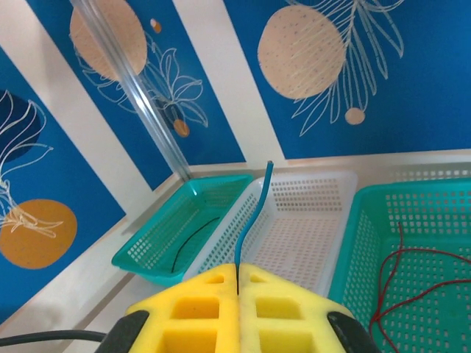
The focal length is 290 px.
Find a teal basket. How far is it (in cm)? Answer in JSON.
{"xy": [160, 251], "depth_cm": 80.2}
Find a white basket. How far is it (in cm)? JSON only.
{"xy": [293, 240], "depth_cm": 64.2}
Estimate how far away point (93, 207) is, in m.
0.772
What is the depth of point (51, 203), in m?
0.698
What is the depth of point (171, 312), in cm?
6.6
